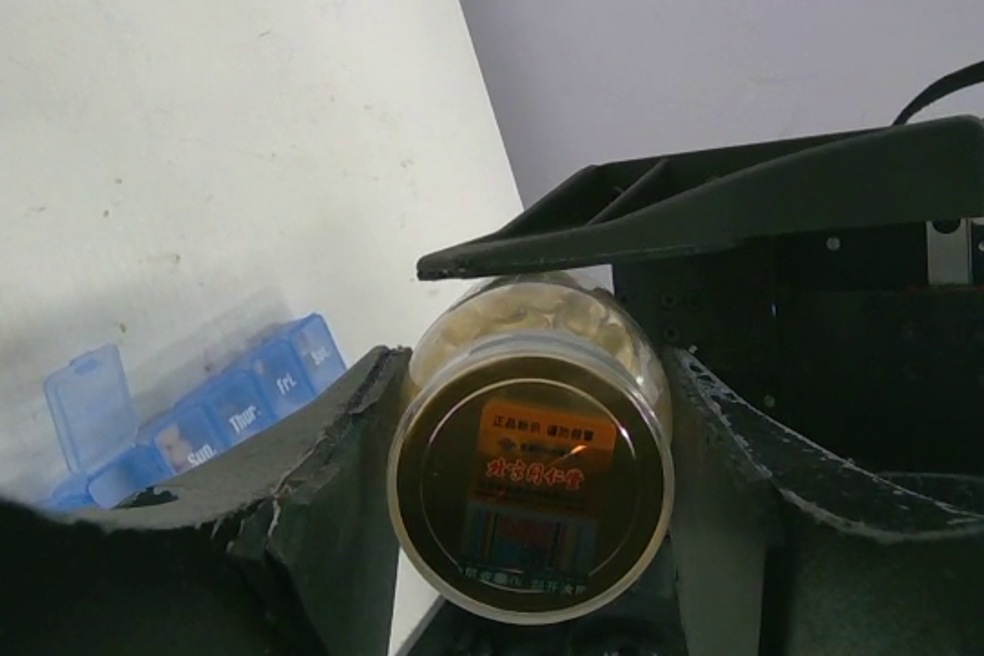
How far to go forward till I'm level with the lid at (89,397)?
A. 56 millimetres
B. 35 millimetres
B
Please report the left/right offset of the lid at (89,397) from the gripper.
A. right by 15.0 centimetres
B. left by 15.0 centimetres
B
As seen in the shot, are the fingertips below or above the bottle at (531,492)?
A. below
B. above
B
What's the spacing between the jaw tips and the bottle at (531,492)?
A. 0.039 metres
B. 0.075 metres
A
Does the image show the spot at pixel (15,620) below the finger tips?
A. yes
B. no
A
